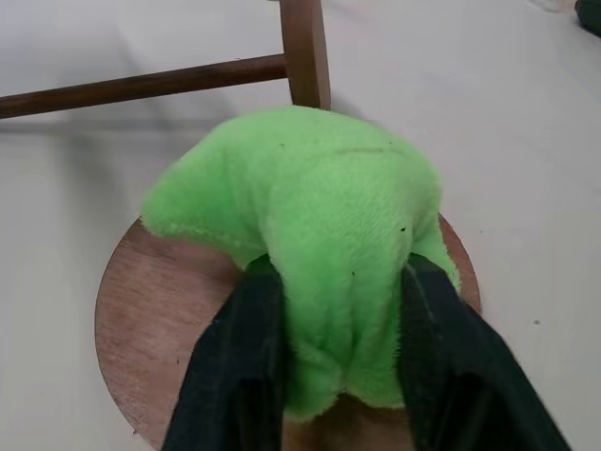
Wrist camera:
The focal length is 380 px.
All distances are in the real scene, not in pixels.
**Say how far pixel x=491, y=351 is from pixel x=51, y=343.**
14.9 centimetres.

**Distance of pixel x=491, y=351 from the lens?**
6.3 centimetres.

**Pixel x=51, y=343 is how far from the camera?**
13.9 centimetres.

